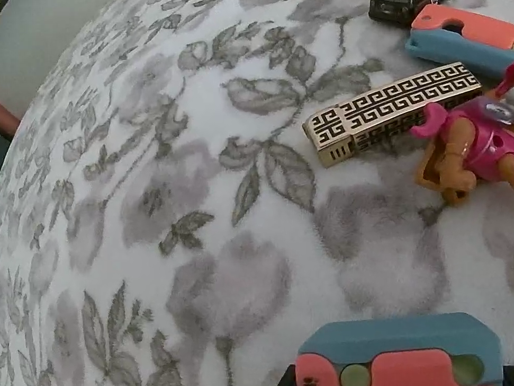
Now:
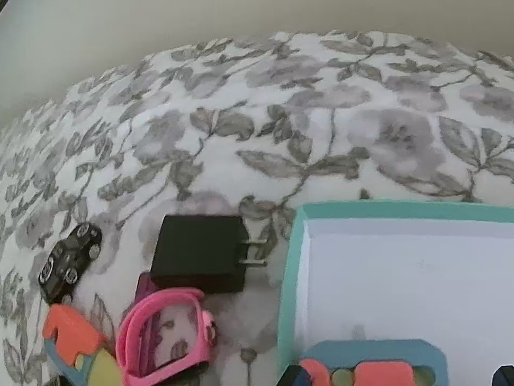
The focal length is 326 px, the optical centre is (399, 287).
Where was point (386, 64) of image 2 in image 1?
out of view
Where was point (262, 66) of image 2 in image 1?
out of view
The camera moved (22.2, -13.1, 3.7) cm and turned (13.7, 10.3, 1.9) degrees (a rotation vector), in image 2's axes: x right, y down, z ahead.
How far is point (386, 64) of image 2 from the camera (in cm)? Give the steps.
In image 1: out of view, so can't triangulate
Depth ≈ 27.0 cm
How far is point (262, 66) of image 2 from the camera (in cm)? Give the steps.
In image 1: out of view, so can't triangulate
Depth ≈ 25.4 cm
